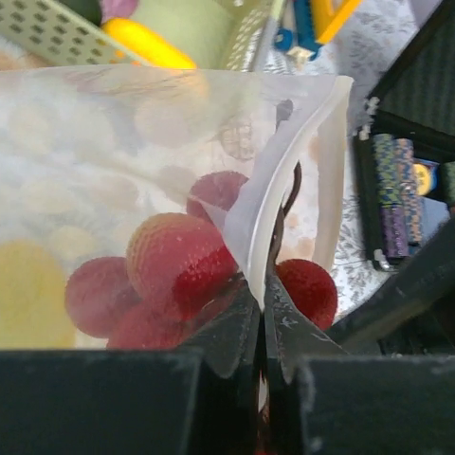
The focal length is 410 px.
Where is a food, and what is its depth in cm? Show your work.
Pixel: (309, 284)
Edges: (294, 259), (332, 322)
Size in pixels = √((332 - 294)² + (322 - 259)²) = 74 px
Real size ≈ 2.6 cm
Depth = focal length · real size / size in pixels = 410 · 2.6 / 74 = 14.4 cm
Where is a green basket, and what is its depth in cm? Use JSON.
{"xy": [39, 24], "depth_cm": 31.3}
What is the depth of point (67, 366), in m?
0.033
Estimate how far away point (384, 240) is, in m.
0.548
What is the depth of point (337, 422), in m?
0.030
